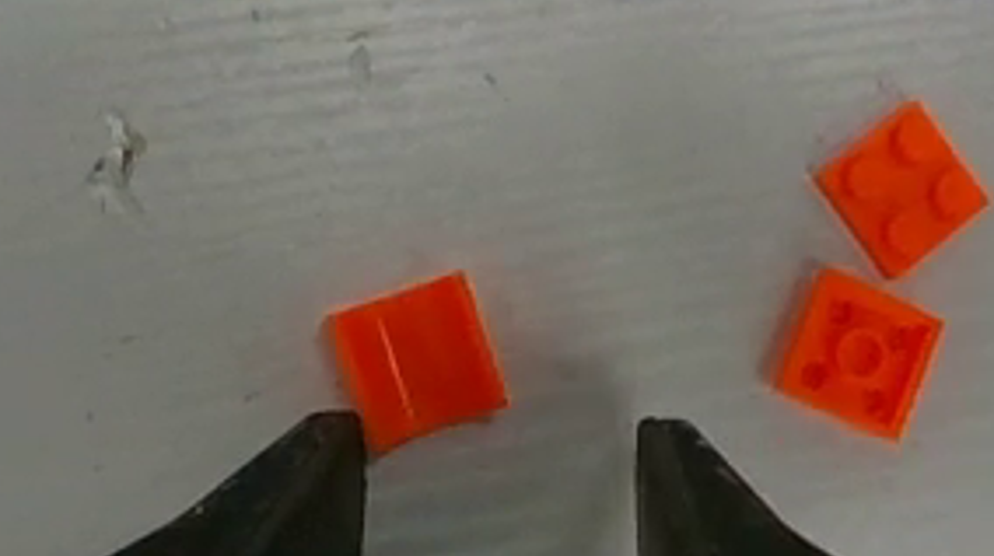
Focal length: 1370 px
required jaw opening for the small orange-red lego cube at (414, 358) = 1.6 centimeters
